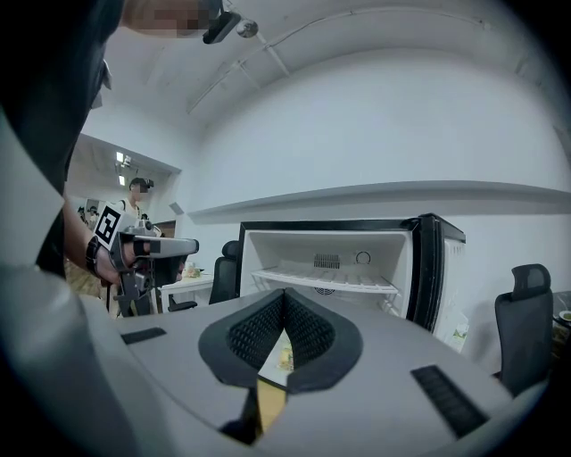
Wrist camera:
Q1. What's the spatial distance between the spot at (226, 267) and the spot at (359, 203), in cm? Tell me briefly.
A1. It comes to 107.8 cm.

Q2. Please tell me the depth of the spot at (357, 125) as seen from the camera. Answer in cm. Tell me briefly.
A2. Depth: 66.3 cm.

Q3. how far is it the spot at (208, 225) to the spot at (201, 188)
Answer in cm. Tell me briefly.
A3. I get 45.9 cm.

